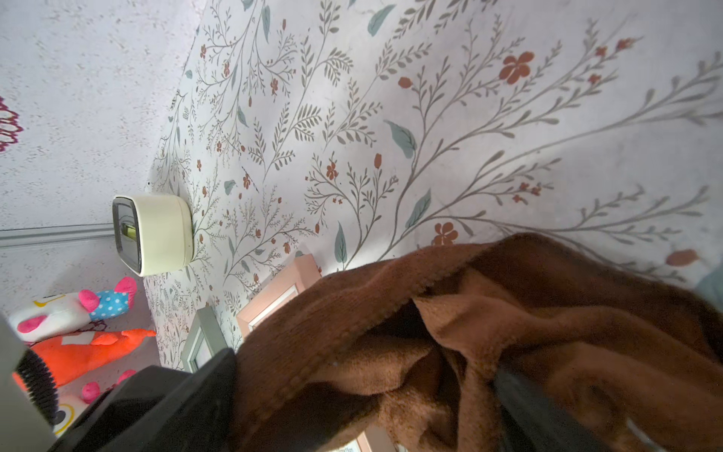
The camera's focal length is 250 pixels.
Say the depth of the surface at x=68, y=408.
527 millimeters
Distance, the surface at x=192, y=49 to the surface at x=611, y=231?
498 millimeters
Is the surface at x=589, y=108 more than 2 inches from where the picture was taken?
yes
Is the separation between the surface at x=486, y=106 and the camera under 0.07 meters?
no
